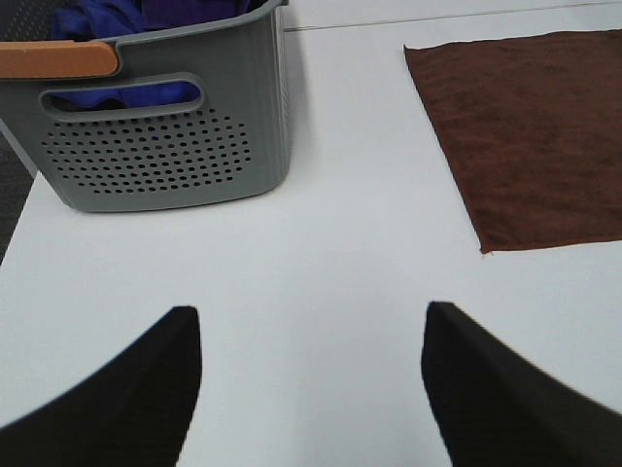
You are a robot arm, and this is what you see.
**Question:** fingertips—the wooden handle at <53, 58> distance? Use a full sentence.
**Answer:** Distance from the claw tips to the wooden handle at <53, 58> is estimated at 0.31 metres.

